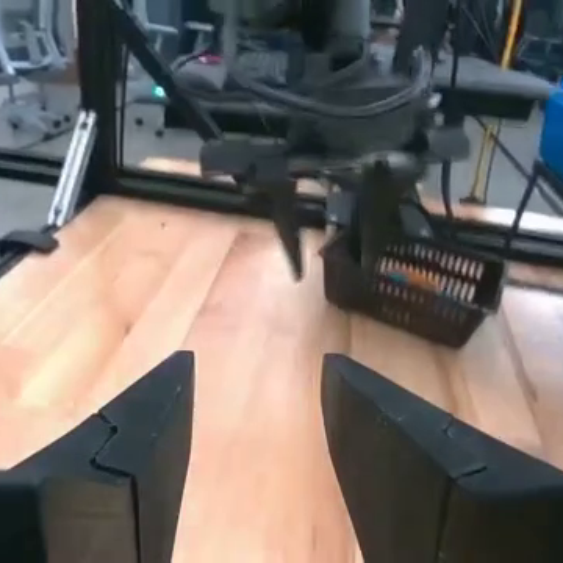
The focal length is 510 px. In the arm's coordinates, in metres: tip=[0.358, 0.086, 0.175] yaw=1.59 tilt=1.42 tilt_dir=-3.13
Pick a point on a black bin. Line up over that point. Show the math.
Black bin: pixel (416, 290)
Going straight down, the gripper lands: below the image
Gap right in the image: about 0.167 m
Gap up in the image: about 0.285 m
Image right, in the arm's axes = (cos(yaw), sin(yaw)) = (cos(1.59), sin(1.59)) = (-0.019, 1.000)
Image up, in the arm's axes = (-sin(yaw), cos(yaw)) = (-1.000, -0.019)
Move = gap right * image right + gap up * image up = 0.167 * (-0.019, 1.000) + 0.285 * (-1.000, -0.019) = (-0.288, 0.162) m
New position = tip + move = (0.358, 0.086) + (-0.288, 0.162) = (0.070, 0.248) m
Distance to move = sqrt((-0.288)^2 + 0.162^2) = 0.330 m
Lined up already (within 0.02 m)? 0.330 >= 0.02, so no
